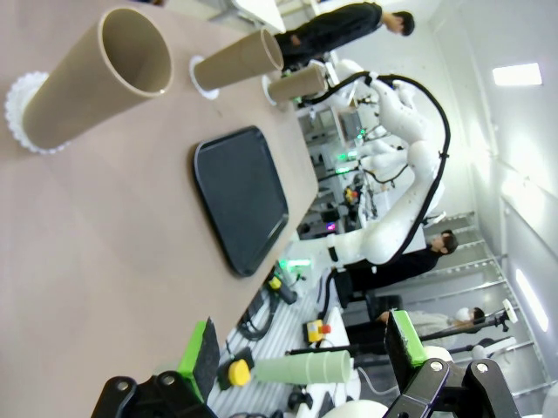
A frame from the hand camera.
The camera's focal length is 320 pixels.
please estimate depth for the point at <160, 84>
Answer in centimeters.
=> Roughly 24.3 cm.
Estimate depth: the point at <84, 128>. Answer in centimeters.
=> Around 24.8 cm.
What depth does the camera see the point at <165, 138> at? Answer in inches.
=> It's 18.3 in away.
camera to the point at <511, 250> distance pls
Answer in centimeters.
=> Its depth is about 340.1 cm.
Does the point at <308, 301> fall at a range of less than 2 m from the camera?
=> yes
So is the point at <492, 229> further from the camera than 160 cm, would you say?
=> yes
